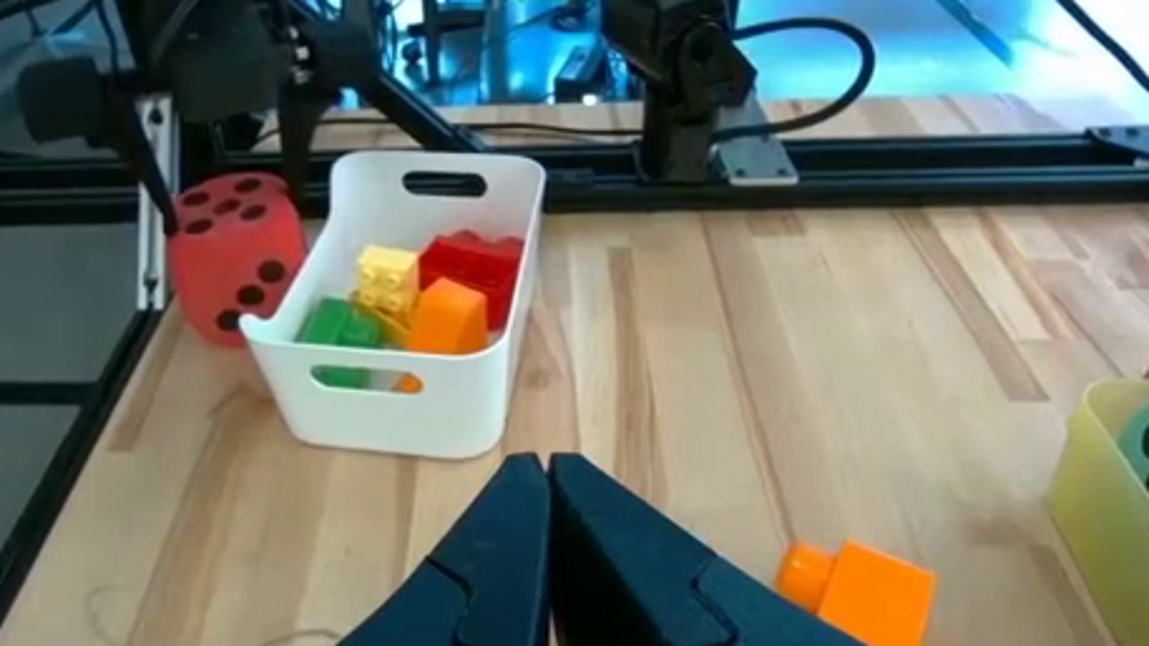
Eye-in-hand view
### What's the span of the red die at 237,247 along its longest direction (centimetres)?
10.8 cm.

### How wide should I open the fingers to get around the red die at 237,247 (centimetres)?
I'd estimate 7.5 cm.

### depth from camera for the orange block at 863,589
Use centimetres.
Estimated at 33.5 cm.

